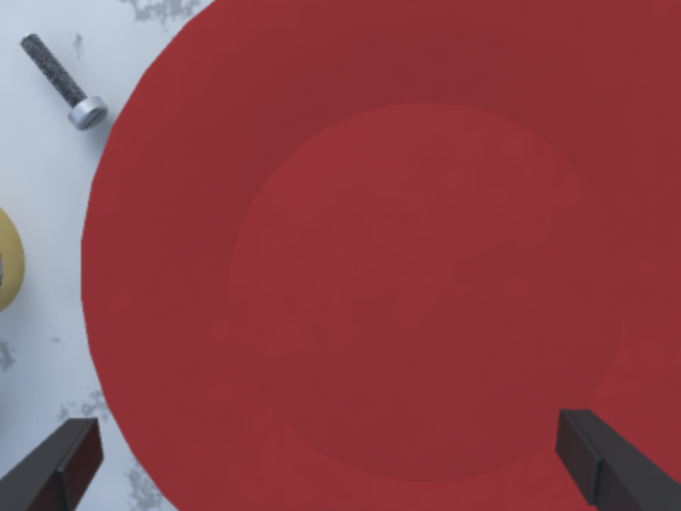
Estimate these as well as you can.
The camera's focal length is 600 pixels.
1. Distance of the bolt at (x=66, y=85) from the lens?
232 millimetres
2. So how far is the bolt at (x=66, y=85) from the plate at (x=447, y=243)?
160 millimetres
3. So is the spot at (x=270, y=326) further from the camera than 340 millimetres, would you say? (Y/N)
N
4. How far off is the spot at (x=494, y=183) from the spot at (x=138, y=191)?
136 millimetres
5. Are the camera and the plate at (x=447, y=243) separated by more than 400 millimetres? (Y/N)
N
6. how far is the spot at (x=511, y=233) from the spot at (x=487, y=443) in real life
87 millimetres
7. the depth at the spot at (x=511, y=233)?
228 millimetres
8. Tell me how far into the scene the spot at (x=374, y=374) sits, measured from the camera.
245 millimetres
